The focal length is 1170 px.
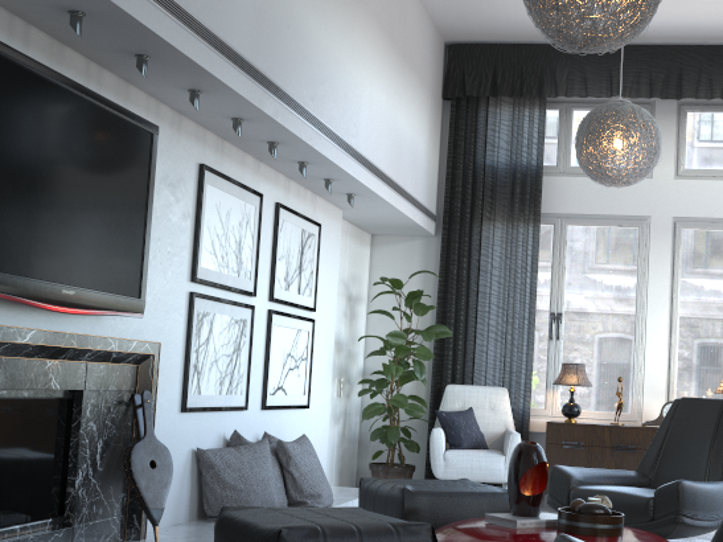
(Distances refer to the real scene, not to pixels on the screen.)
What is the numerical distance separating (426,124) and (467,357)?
167 cm

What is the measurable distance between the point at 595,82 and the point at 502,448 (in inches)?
104

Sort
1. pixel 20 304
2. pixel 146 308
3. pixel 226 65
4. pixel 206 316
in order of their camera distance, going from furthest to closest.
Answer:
pixel 206 316 → pixel 146 308 → pixel 226 65 → pixel 20 304

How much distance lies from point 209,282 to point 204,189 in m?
0.42

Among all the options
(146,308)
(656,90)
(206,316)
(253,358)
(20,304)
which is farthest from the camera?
(656,90)

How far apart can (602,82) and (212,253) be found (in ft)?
12.7

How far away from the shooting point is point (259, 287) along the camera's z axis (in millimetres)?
6052

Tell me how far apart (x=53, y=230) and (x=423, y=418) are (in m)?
4.95

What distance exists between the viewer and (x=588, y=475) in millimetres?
5733

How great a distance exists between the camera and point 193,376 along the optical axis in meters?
5.22

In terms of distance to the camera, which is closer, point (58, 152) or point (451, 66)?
point (58, 152)

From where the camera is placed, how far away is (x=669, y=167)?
26.8 ft

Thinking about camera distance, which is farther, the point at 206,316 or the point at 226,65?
the point at 206,316

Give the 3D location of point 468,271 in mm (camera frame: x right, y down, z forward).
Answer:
(767, 5, 8348)

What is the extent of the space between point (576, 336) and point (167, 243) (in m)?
4.06

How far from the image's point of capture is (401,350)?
7607 mm

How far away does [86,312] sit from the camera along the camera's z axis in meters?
4.05

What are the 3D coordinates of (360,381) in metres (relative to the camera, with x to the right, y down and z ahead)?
(-0.01, 0.77, 8.14)

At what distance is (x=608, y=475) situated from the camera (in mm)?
5800

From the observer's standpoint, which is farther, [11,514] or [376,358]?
[376,358]

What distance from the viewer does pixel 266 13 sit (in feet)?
15.9

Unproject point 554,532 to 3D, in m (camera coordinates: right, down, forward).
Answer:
(0.70, 0.94, 4.17)

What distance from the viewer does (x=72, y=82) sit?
388 centimetres
